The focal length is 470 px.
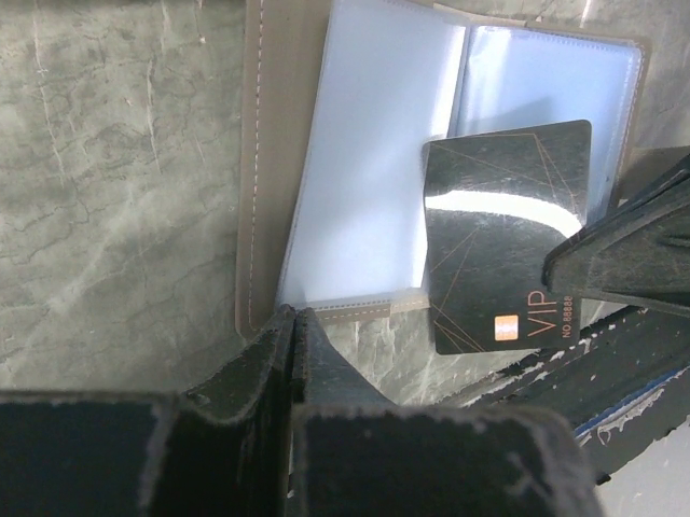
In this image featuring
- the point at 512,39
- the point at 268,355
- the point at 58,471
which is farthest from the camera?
the point at 512,39

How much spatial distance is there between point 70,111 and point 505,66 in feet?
0.44

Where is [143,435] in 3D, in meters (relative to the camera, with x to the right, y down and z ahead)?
(-0.014, 0.012, 0.032)

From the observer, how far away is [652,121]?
227mm

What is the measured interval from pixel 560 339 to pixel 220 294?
0.423ft

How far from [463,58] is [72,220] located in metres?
0.13

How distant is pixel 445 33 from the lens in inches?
5.90

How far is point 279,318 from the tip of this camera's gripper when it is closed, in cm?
2.0

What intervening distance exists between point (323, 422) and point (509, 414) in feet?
0.04

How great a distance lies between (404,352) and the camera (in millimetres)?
187

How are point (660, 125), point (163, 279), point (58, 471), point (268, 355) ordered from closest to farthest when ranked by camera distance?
point (58, 471) < point (268, 355) < point (163, 279) < point (660, 125)

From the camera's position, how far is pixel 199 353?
14.3 cm

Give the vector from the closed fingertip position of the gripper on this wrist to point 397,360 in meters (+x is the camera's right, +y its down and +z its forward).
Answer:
(0.036, 0.022, 0.038)

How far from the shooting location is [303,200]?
145 millimetres

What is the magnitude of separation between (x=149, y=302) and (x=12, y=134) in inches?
2.13

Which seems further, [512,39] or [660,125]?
[660,125]

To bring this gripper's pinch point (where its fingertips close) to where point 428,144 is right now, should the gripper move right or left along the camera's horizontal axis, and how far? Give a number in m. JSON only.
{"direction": "right", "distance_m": 0.043}

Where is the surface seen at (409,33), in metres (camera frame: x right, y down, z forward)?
(0.020, -0.069, 0.145)

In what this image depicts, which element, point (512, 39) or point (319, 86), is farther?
point (512, 39)

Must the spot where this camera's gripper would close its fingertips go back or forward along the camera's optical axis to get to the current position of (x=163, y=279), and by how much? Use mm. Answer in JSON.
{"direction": "back", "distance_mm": 18}

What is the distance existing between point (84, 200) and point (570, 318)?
0.17m

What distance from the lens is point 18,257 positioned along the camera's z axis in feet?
0.36

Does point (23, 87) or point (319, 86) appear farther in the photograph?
point (319, 86)

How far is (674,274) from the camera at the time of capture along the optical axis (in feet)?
0.52

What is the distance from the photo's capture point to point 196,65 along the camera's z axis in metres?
0.12

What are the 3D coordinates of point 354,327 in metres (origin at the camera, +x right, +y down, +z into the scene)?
(0.003, 0.025, 0.171)

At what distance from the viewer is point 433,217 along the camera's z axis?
164 millimetres
